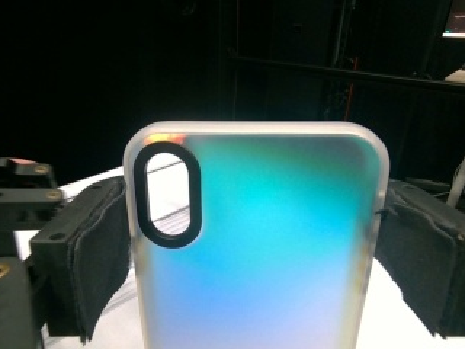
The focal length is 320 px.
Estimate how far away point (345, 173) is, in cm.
8.3
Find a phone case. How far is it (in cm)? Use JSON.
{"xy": [252, 281], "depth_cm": 9.5}
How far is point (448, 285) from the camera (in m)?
0.066
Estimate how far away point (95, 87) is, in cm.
101.0
